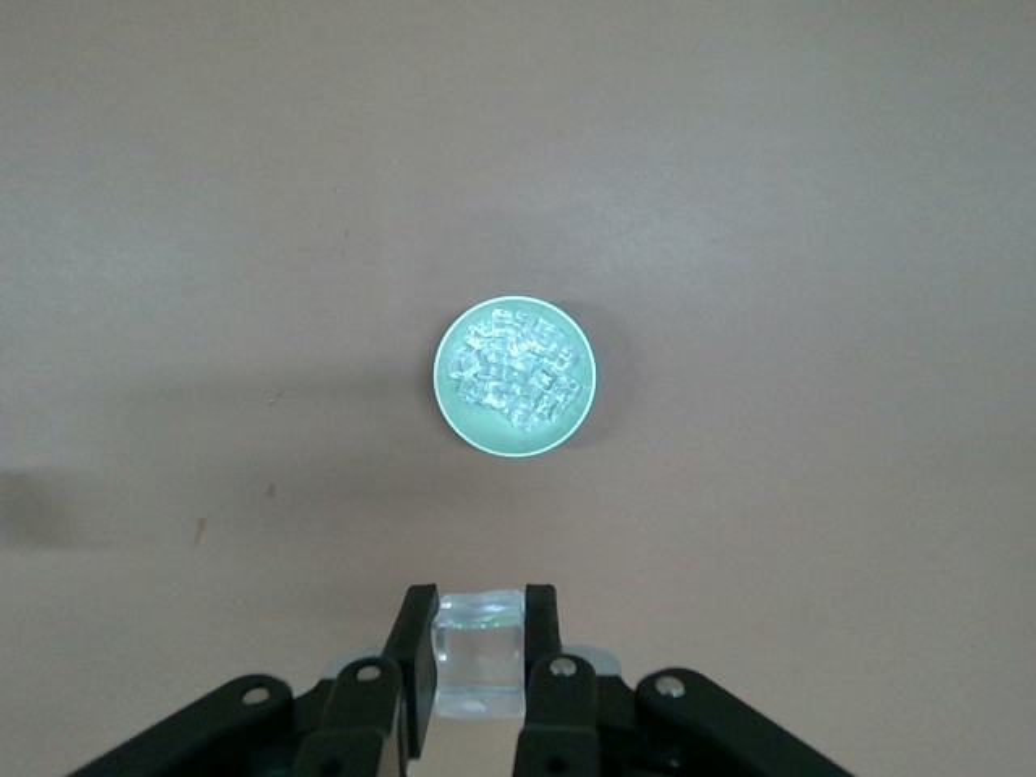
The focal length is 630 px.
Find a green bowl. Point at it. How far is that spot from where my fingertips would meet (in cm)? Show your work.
Where the fingertips would meet: pixel (480, 619), depth ≈ 16.4 cm
Green bowl: pixel (479, 424), depth ≈ 55.0 cm
Ahead = object depth − fingertip depth = 55.0 − 16.4 = 38.6 cm
Right of the fingertips ≈ -2.6 cm
Down from the fingertips ≈ -3.0 cm
Total distance = √(ahead² + right² + down²) = √(38.6² + (-2.6)² + (-3.0)²) = 38.8 cm
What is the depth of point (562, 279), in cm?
55.6
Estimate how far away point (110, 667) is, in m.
0.627
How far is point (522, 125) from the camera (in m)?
0.536
